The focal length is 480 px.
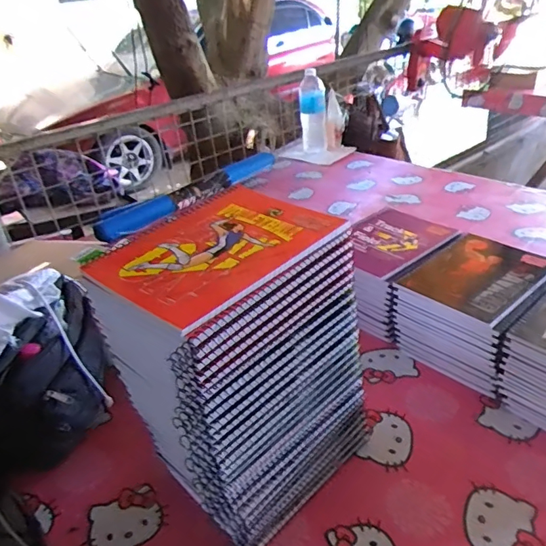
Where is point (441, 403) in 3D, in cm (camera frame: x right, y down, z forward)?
(22.3, 17.3, 63.8)

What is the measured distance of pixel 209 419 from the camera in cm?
38.0

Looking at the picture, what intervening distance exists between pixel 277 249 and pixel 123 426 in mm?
392

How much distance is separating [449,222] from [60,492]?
0.903 m

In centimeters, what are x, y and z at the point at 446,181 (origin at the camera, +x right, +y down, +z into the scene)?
(46.1, -24.3, 128.6)

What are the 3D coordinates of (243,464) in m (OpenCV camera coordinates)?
(-0.026, 0.170, 0.431)

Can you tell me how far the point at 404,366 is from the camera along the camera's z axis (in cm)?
70.8

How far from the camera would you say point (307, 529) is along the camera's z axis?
0.517 meters

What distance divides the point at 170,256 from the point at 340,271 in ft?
0.518

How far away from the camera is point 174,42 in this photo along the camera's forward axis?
2.556 meters

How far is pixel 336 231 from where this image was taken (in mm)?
437

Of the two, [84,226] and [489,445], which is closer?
[489,445]

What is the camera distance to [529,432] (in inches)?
23.25

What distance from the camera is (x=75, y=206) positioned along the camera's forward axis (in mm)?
1288

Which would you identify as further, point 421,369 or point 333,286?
point 421,369

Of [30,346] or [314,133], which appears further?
[314,133]

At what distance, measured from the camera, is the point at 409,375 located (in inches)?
27.27

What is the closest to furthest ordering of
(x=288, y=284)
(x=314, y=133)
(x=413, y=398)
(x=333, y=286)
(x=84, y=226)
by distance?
1. (x=288, y=284)
2. (x=333, y=286)
3. (x=413, y=398)
4. (x=84, y=226)
5. (x=314, y=133)

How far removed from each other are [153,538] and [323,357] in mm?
276

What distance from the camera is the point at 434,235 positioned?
794 millimetres

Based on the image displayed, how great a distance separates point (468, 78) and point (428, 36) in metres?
0.279

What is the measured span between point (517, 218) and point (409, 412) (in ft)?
2.127

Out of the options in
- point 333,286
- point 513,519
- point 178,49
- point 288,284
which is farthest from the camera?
point 178,49
